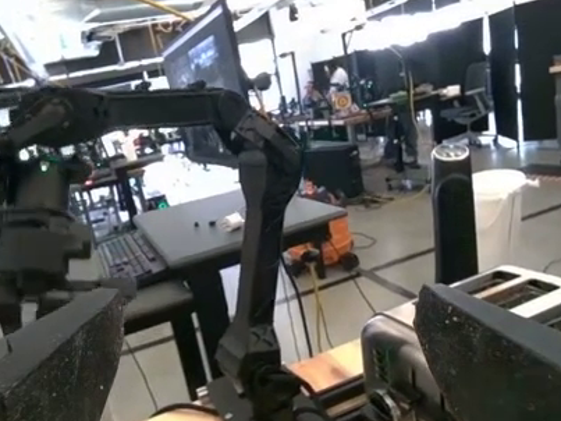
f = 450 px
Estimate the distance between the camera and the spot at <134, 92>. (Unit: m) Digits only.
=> 0.45
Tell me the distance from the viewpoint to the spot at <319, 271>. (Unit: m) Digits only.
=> 3.24
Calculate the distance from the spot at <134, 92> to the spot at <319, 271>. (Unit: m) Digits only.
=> 2.87
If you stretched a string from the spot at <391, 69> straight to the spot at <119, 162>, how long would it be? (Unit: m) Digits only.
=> 3.04
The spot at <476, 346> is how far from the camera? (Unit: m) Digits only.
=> 0.09
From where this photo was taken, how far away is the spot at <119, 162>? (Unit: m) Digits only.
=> 3.77
